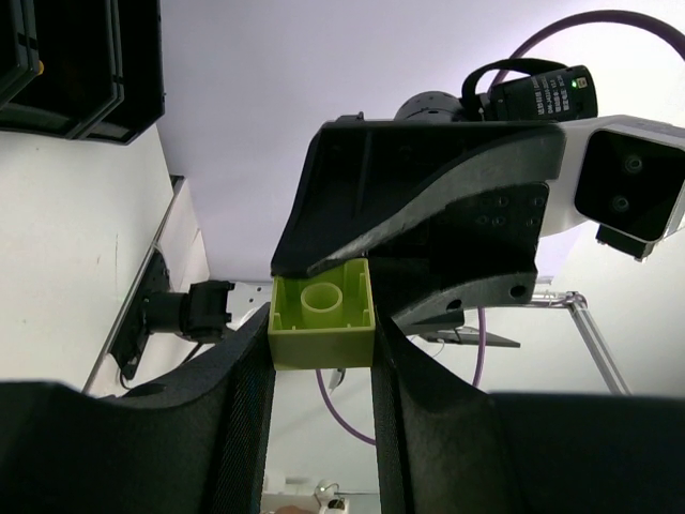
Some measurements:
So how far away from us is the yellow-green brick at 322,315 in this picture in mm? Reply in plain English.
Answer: Close to 128mm.
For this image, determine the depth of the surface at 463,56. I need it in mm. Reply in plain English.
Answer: Roughly 641mm.
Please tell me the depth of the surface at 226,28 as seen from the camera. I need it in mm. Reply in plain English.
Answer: It's 603mm away.
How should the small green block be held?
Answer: Gently but firmly, by its sides
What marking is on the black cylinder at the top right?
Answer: It has small white printed text on its side.
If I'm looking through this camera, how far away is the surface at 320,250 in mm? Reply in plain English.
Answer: Its depth is about 123mm.
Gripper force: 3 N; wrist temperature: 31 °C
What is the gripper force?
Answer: 3 N
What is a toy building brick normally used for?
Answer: Snapping together with others to build things
